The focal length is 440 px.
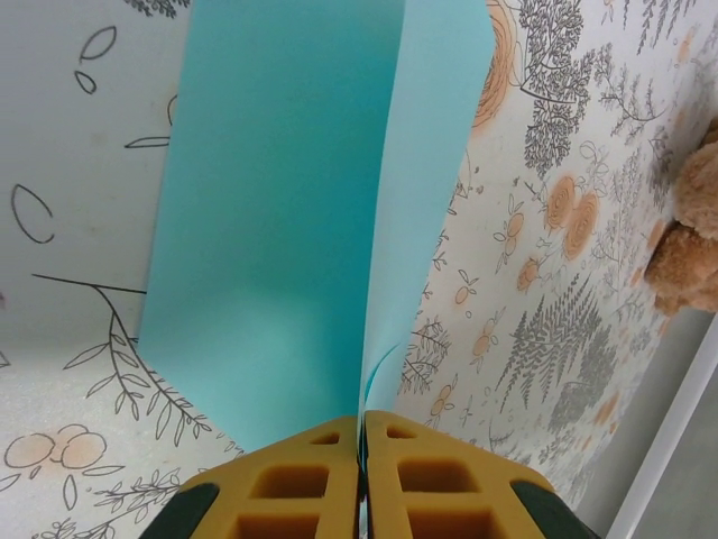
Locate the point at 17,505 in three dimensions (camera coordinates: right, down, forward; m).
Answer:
(-0.071, 0.050, 0.093)

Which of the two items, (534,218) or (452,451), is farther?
(534,218)

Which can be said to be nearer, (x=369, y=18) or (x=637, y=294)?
(x=369, y=18)

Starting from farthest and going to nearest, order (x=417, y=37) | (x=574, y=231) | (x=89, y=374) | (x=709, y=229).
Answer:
(x=709, y=229)
(x=574, y=231)
(x=417, y=37)
(x=89, y=374)

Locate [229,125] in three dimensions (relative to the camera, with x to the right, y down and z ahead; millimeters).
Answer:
(-27, -31, 94)

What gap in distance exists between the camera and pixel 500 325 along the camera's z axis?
22.5 centimetres

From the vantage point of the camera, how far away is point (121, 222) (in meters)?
0.087

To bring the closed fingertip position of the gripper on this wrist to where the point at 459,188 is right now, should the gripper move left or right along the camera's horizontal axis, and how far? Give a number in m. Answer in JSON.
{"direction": "right", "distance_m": 0.036}

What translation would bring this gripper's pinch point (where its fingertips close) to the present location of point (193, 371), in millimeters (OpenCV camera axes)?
(-42, -10, 17)

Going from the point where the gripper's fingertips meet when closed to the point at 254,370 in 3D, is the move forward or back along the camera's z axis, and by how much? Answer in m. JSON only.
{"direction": "forward", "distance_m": 0.026}

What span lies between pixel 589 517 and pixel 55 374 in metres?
0.791

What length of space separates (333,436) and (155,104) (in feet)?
0.233

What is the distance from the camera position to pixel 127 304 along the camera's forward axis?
0.094m

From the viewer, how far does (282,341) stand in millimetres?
121

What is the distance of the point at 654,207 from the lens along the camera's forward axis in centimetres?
34.5

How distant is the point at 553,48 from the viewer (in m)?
0.170

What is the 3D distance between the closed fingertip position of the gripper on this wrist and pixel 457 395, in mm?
138

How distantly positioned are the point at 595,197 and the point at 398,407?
6.65 inches

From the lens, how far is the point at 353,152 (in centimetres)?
11.4

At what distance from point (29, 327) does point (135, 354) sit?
0.85 inches

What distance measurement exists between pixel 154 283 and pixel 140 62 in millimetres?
44

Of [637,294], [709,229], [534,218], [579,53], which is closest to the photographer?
[579,53]

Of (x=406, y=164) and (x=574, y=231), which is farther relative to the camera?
(x=574, y=231)

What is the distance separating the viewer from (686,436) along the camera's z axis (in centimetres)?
61.1

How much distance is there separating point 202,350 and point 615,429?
0.654 metres

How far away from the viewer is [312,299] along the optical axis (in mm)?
122

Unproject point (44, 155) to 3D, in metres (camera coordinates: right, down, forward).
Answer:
(-0.053, -0.020, 0.075)
